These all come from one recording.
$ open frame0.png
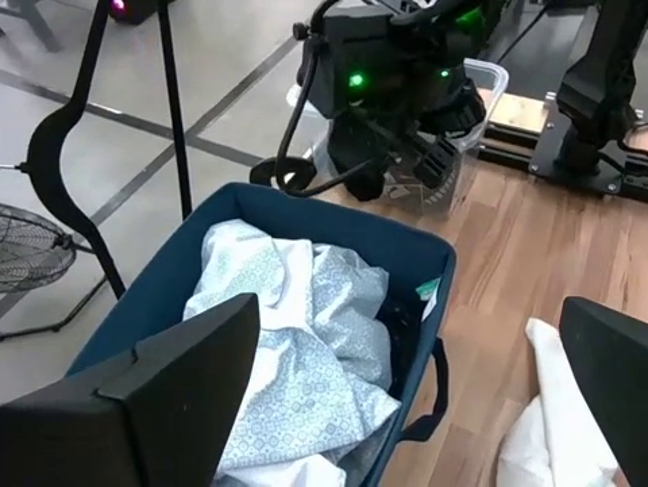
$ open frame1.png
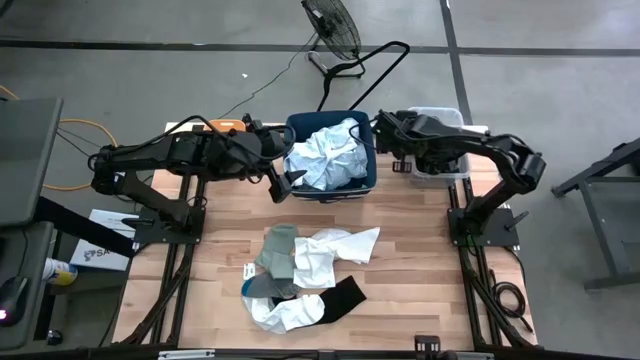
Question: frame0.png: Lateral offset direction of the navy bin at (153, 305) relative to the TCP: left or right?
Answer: left

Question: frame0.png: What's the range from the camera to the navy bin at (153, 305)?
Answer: roughly 0.443 m

